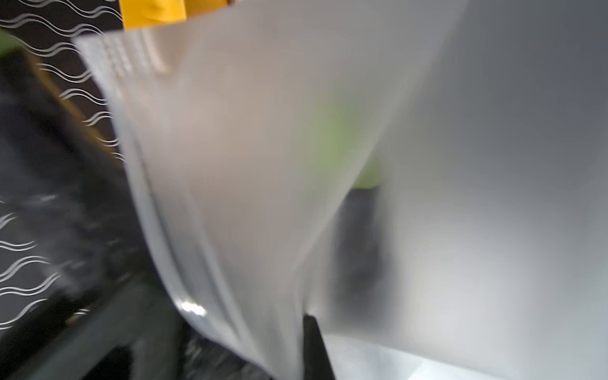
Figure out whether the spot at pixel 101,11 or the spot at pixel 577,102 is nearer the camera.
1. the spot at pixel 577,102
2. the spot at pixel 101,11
1. the spot at pixel 577,102

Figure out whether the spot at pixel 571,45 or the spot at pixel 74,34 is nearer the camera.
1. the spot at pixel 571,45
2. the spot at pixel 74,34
1. the spot at pixel 571,45

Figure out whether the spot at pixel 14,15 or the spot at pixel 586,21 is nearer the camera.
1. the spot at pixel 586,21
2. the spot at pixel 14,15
1. the spot at pixel 586,21

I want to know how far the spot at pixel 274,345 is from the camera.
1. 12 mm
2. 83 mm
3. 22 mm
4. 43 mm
2. 83 mm

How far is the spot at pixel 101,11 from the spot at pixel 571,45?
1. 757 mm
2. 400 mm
1. 757 mm

